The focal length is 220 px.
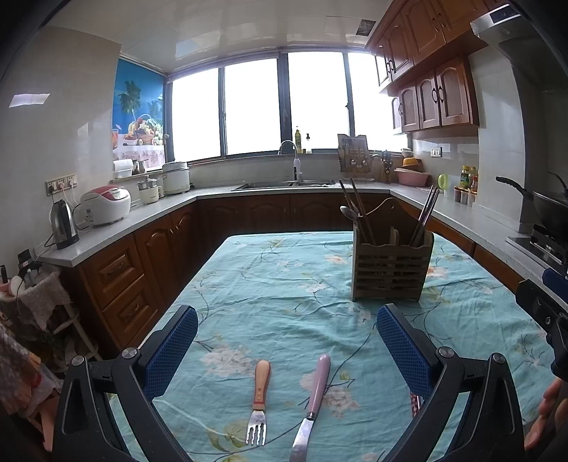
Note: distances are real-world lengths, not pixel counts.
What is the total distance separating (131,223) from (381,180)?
2039 millimetres

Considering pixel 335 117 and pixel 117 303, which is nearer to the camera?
pixel 117 303

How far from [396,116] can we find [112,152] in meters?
2.601

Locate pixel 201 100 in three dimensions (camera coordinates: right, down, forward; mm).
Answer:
(-927, -1584, 1930)

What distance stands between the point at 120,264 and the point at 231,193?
980 mm

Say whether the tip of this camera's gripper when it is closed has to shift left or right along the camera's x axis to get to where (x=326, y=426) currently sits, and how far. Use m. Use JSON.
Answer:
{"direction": "right", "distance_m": 0.051}

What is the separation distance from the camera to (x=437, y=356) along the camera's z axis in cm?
6.3

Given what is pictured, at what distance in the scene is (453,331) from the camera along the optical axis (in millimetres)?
308

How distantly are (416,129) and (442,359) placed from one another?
1956 mm

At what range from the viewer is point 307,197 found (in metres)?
1.596

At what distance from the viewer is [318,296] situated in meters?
0.460

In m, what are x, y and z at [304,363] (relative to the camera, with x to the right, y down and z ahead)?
(0.029, 0.181, 0.305)

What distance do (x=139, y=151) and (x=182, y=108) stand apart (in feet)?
2.611

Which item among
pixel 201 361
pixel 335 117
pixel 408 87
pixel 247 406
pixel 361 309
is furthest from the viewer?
pixel 335 117

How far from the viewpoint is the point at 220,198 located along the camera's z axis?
1.650m

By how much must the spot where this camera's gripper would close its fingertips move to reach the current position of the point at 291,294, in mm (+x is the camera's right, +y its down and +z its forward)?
(14, 72, 344)

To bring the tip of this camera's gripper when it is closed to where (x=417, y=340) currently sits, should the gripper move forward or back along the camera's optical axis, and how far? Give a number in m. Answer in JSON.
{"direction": "back", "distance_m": 0.055}

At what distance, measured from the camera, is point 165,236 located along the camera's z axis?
1312mm

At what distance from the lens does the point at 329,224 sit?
166.0 cm

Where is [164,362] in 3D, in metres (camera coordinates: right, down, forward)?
(-0.048, 0.047, 0.070)

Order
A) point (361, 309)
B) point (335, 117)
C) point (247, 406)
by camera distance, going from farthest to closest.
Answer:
point (335, 117)
point (361, 309)
point (247, 406)

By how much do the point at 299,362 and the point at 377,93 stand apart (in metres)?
2.508

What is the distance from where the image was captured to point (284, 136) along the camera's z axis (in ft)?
6.760

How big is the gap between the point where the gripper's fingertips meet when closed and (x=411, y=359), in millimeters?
79

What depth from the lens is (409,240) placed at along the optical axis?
16.88 inches

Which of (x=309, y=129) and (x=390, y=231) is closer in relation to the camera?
(x=390, y=231)

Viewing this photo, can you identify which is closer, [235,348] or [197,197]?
[235,348]
